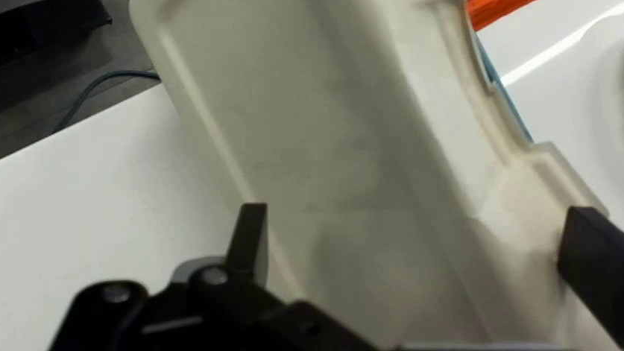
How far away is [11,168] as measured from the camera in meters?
0.271

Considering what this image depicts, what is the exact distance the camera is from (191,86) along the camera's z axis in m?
0.213

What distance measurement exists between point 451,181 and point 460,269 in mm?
27

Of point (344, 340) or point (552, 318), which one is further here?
point (552, 318)

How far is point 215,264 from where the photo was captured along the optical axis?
0.118 m

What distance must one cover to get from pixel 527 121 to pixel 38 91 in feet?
3.237

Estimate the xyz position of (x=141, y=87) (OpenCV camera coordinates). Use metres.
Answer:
(-0.360, -0.186, 1.151)

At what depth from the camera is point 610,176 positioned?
1.362ft

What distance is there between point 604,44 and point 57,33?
2.956ft

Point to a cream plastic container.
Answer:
[306,92]

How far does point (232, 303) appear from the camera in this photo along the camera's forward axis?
0.345 ft

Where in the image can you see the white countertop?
(14, 248)

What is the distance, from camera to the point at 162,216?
29.3cm

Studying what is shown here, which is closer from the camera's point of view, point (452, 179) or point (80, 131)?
point (452, 179)

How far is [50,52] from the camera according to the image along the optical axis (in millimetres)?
1097

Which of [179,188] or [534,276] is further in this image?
[179,188]

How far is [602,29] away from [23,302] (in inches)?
17.36

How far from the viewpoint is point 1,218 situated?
0.874 ft

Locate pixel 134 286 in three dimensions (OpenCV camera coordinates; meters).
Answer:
(-0.036, 0.022, 0.110)
